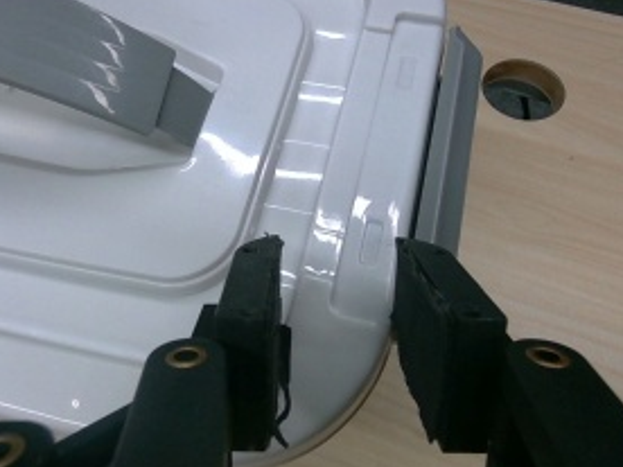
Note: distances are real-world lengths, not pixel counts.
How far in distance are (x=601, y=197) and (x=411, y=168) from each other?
0.673ft

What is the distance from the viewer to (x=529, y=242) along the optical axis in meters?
0.258

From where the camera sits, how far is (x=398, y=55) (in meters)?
0.141

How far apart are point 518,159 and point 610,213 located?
5.6 centimetres

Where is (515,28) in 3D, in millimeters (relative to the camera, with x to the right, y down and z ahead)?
(136, -137, 334)

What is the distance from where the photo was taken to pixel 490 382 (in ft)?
0.238

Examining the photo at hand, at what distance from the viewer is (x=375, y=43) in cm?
14.4

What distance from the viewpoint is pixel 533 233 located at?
0.261 meters

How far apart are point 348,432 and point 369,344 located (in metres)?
0.142

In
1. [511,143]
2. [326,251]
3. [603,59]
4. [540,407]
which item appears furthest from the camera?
[603,59]

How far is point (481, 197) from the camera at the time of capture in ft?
0.898

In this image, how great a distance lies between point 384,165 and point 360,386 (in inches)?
2.05

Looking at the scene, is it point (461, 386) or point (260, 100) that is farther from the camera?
point (260, 100)

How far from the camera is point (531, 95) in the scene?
1.044ft

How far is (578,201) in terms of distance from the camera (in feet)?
0.890

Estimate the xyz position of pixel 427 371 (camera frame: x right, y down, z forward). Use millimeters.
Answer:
(18, 22, 78)

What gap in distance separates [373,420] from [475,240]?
106 mm

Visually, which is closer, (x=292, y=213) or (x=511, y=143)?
(x=292, y=213)

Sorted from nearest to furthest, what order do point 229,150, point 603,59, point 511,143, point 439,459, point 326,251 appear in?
point 326,251, point 229,150, point 439,459, point 511,143, point 603,59

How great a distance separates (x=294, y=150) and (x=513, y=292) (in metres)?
0.163

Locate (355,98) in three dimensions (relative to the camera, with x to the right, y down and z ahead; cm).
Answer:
(1.2, -3.6, 13.3)

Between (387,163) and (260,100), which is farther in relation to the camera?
(260,100)

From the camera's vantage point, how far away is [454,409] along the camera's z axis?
7.3 centimetres
